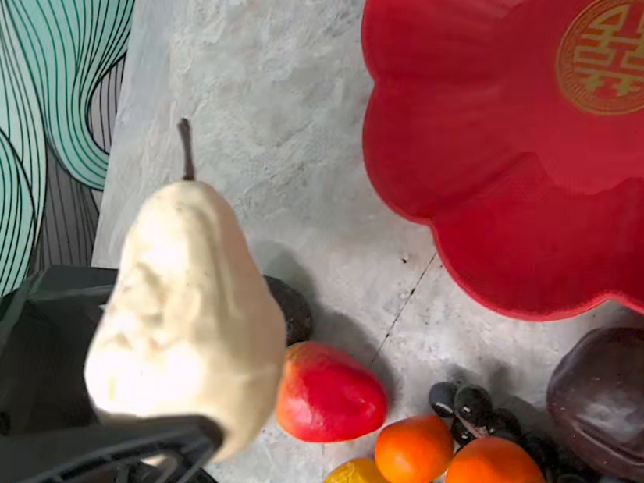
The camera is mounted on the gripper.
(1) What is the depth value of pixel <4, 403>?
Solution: Approximately 181 mm
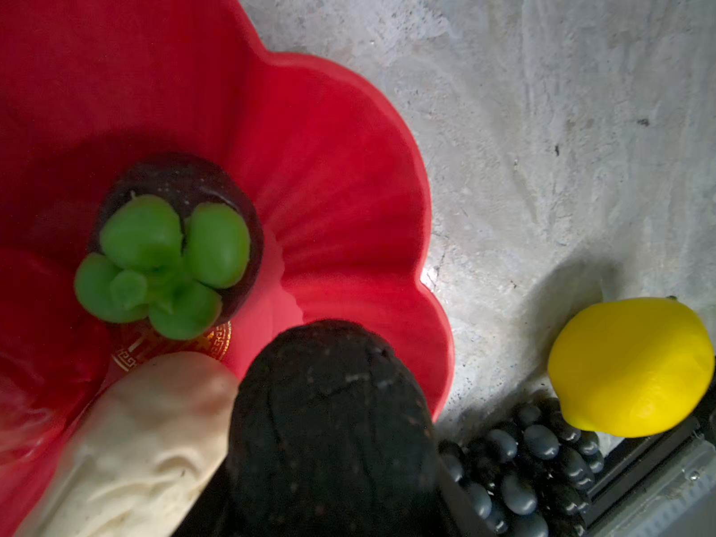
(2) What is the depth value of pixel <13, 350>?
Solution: Approximately 78 mm
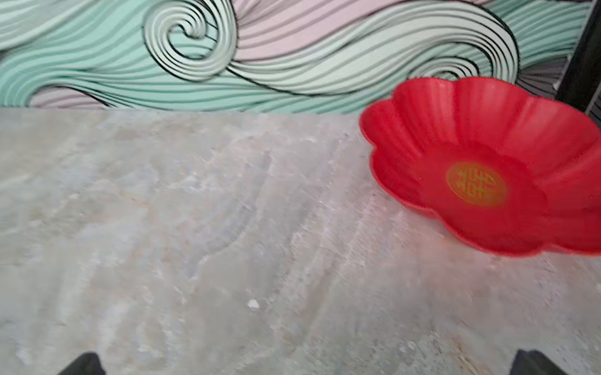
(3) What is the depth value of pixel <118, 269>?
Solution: Approximately 356 mm
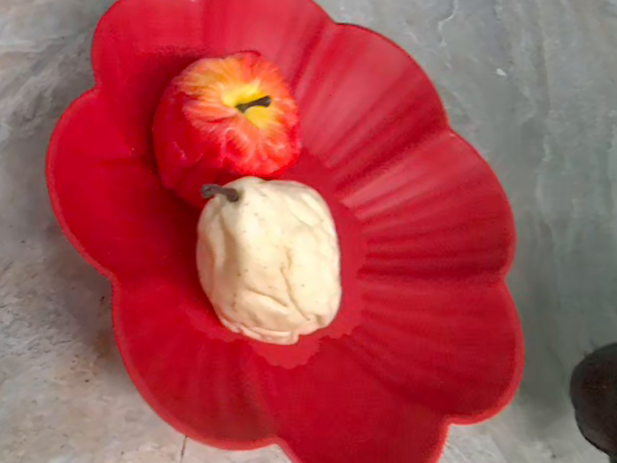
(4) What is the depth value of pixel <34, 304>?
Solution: Approximately 250 mm
